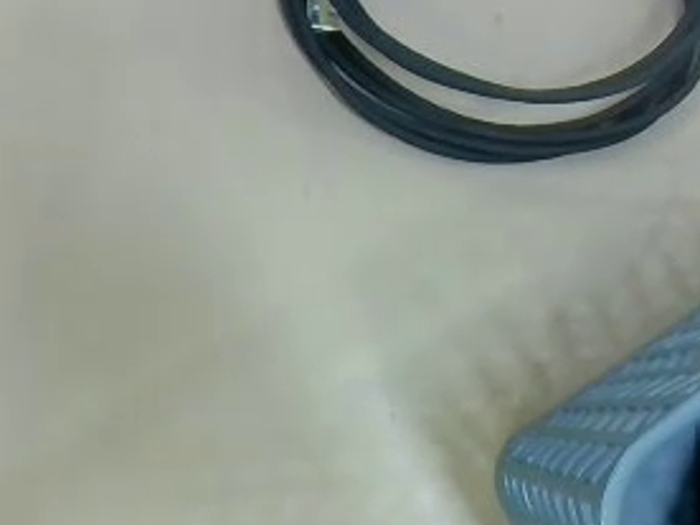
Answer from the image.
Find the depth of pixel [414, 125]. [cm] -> 31.8
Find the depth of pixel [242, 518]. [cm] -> 30.2
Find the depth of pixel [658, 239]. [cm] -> 33.2
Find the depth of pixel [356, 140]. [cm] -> 32.2
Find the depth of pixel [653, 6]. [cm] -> 34.4
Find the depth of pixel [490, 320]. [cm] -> 32.1
